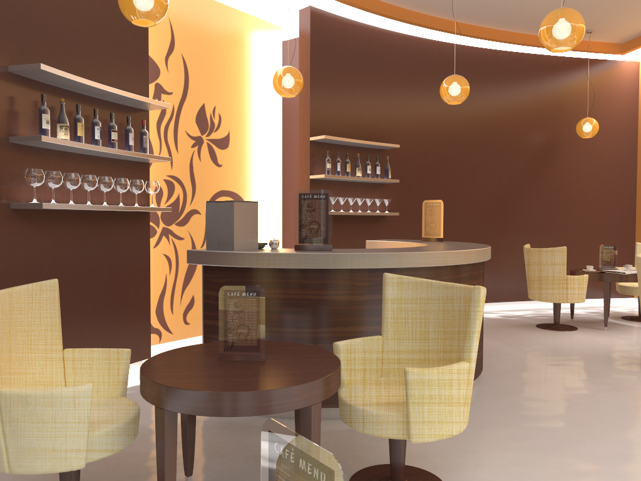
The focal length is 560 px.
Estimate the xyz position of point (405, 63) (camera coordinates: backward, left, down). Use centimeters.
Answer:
(-744, -114, -237)

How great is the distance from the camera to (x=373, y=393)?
107 inches

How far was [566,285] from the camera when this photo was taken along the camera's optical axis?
6474 millimetres

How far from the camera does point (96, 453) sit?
220cm

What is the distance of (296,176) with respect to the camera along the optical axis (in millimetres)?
7653

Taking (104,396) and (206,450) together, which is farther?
(206,450)

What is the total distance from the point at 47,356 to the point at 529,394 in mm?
3317

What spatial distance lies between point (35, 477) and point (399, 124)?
232 inches

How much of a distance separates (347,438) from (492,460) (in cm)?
83

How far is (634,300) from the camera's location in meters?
8.91

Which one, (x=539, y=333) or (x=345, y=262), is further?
(x=539, y=333)

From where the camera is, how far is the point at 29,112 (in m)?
3.69

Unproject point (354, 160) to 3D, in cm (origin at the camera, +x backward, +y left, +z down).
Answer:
(-699, -43, -101)

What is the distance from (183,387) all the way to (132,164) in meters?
3.00

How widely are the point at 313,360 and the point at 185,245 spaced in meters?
3.89

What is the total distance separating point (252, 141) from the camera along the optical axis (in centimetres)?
683

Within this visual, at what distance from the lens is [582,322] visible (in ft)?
23.5

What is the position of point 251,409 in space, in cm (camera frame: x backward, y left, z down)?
(-204, 25, 62)

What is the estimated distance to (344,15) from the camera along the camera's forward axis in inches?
275

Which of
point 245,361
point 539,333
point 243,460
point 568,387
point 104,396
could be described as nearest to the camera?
point 245,361

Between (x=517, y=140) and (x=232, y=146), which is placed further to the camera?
(x=517, y=140)

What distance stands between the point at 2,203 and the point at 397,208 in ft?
16.3

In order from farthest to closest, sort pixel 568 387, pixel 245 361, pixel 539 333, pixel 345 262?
pixel 539 333
pixel 568 387
pixel 345 262
pixel 245 361
